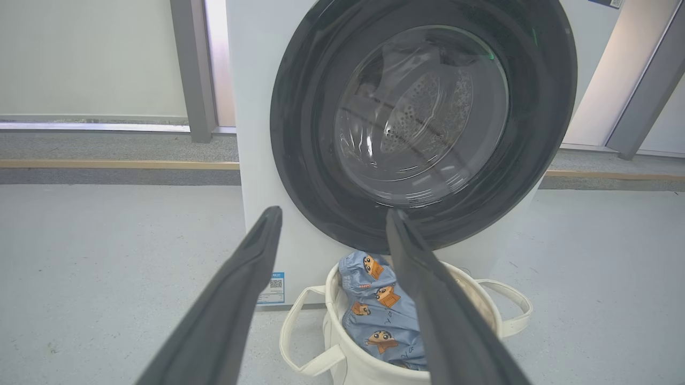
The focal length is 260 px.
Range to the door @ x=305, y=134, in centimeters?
Looks like 39.7 centimeters.

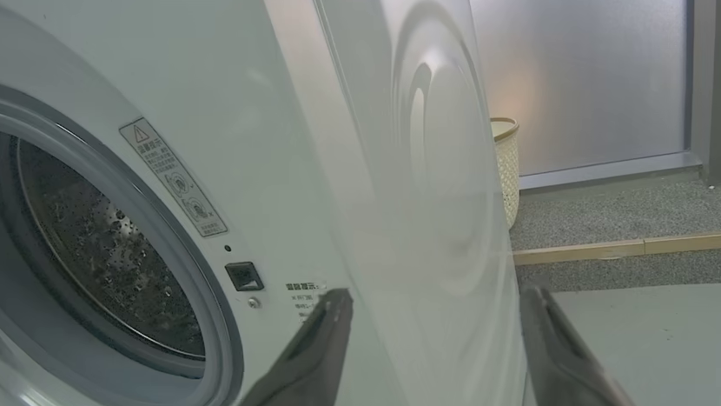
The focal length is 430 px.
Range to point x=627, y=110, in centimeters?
Looks like 101.0 centimeters.

